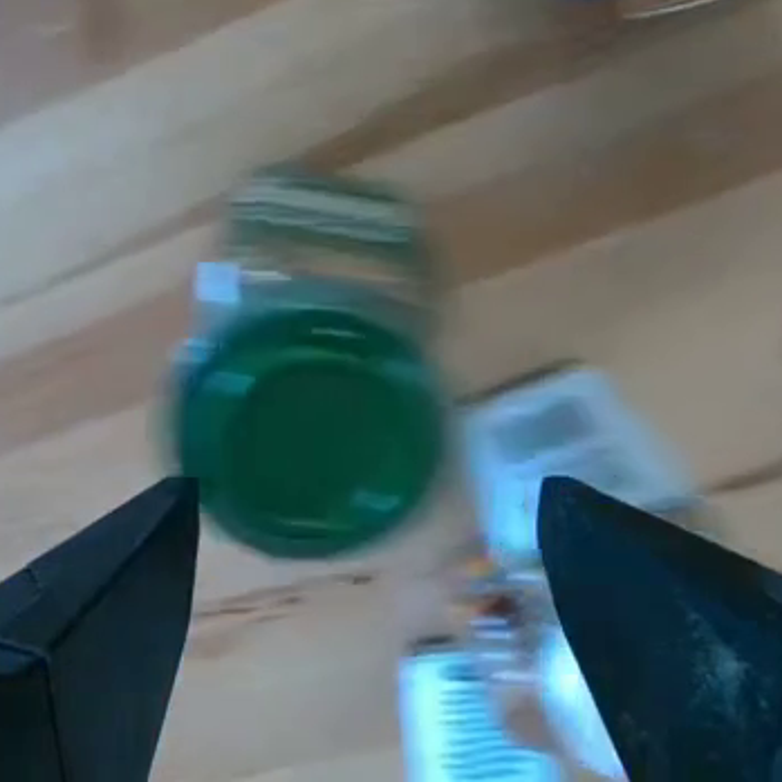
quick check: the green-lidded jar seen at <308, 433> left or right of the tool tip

Going by the photo, left.

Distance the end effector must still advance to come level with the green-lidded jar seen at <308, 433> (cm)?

0.6 cm ahead.

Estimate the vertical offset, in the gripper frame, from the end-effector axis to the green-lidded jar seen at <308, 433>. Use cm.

Just 0.9 cm up.

